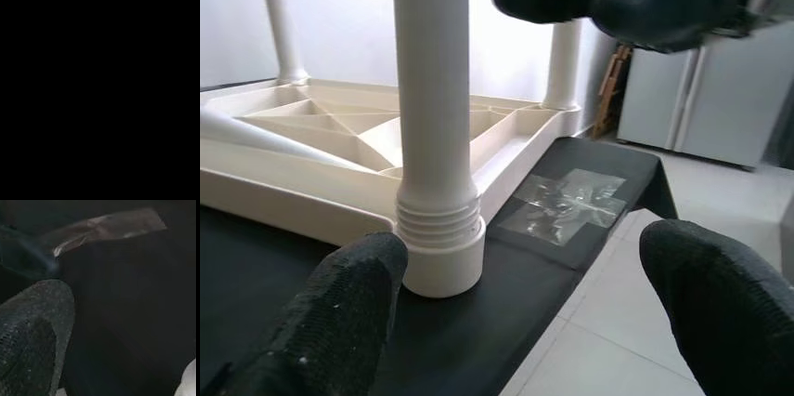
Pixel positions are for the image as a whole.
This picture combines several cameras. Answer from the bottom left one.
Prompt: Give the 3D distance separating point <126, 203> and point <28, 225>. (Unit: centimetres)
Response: approx. 12.9 cm

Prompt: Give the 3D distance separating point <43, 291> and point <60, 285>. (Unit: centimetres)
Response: approx. 0.7 cm

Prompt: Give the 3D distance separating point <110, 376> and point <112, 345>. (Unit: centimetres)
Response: approx. 2.7 cm

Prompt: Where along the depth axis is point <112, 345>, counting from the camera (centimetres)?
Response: approx. 27.9 cm

